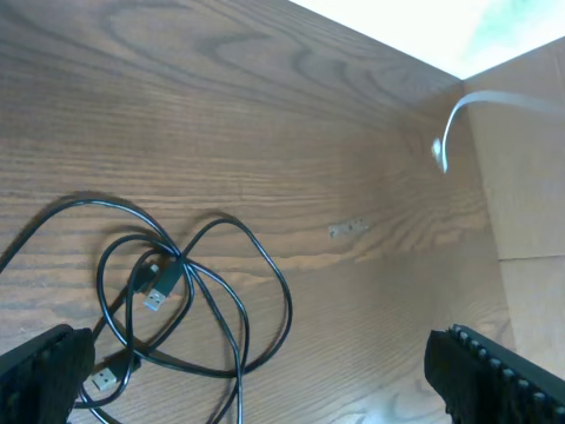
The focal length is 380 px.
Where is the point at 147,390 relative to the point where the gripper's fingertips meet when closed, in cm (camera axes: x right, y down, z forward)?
(-10.0, 10.6, 19.8)

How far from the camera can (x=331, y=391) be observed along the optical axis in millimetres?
431

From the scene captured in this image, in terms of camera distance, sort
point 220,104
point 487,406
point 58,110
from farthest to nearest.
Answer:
point 220,104 > point 58,110 > point 487,406

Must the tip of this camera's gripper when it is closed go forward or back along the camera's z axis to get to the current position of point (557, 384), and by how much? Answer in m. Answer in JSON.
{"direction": "back", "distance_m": 0.028}

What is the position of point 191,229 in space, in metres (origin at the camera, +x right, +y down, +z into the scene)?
(-0.083, 0.015, 0.344)

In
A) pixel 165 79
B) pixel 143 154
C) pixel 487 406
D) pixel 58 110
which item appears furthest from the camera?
pixel 165 79

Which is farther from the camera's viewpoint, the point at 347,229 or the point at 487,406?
the point at 347,229

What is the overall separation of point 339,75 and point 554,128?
49.4 cm

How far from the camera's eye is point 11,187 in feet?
0.831

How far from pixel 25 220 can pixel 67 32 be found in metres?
0.156

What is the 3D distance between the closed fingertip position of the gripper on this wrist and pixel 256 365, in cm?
29.4

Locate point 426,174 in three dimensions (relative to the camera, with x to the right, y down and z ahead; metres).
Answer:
(0.251, -0.065, 0.681)

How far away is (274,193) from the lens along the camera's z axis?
423mm

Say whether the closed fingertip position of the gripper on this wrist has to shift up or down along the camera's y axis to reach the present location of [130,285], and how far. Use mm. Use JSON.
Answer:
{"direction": "down", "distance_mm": 24}

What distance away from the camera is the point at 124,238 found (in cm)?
29.9

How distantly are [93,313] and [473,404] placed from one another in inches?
10.47

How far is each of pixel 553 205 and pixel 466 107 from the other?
27.2 centimetres

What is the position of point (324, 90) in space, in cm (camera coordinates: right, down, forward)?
(5.5, -16.5, 52.0)

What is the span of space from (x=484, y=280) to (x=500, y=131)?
0.320 metres

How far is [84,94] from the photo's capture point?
298 millimetres

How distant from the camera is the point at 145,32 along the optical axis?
1.136 feet

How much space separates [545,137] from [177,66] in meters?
0.741

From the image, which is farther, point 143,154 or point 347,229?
point 347,229

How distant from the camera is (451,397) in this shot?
0.096 m

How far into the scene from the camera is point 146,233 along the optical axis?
31.4 cm

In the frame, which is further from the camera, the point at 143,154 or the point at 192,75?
the point at 192,75

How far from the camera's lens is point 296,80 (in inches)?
19.00
